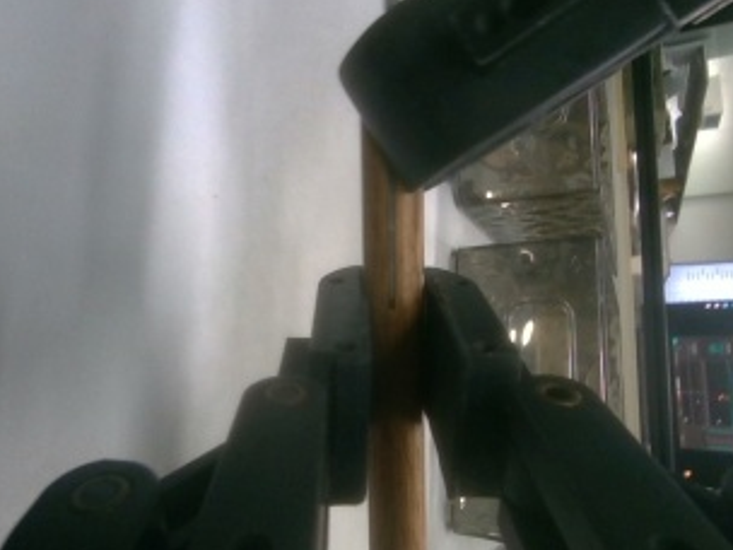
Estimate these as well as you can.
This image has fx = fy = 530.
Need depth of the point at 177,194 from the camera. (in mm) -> Looks like 116 millimetres.
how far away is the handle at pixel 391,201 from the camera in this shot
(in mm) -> Somewhere near 78 millimetres.
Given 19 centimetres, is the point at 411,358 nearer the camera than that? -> yes
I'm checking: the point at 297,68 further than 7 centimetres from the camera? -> yes
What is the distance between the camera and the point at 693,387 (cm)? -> Roughly 179.7 centimetres from the viewpoint.
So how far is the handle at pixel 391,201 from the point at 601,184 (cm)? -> About 22.7 centimetres.
